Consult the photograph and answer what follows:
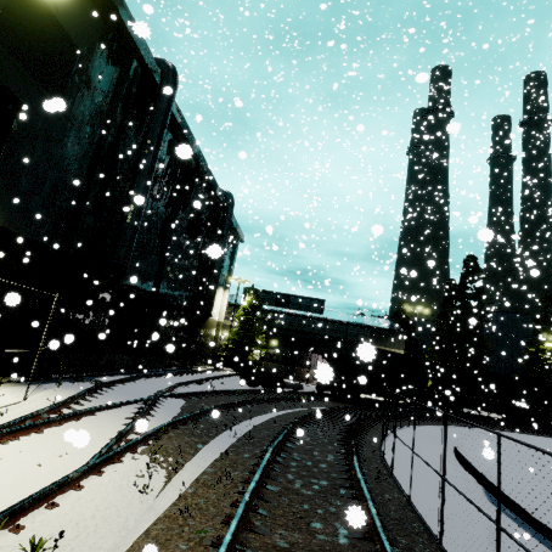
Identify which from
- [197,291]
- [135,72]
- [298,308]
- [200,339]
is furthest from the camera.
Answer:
[298,308]

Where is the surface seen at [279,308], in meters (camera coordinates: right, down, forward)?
(0.27, 3.87, 50.86)

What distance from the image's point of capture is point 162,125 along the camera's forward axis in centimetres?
1887

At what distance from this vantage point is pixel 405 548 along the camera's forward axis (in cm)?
634

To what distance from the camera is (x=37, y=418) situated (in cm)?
902

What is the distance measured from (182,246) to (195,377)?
9.81 meters

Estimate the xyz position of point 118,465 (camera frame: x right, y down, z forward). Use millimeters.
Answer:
(-2887, 3392, 7339)

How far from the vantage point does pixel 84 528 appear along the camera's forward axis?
16.6 ft

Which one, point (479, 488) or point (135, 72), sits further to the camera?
point (135, 72)

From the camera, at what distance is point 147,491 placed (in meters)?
6.65

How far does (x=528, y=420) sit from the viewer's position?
40356 mm

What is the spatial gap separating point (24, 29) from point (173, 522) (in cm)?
1506

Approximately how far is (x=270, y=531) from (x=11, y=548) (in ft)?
10.8

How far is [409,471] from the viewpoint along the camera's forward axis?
12.3 metres

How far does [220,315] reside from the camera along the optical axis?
45287 mm

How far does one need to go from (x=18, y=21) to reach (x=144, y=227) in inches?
491

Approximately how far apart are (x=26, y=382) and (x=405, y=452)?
14.3 metres

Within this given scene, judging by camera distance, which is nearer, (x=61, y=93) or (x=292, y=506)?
(x=292, y=506)

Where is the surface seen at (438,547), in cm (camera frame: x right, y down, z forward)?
(263, 439, 693)

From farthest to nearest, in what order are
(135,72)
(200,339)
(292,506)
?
(200,339) > (135,72) > (292,506)

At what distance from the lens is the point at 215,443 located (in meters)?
11.1

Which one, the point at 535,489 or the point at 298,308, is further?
the point at 298,308

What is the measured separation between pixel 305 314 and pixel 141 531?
43.2 metres
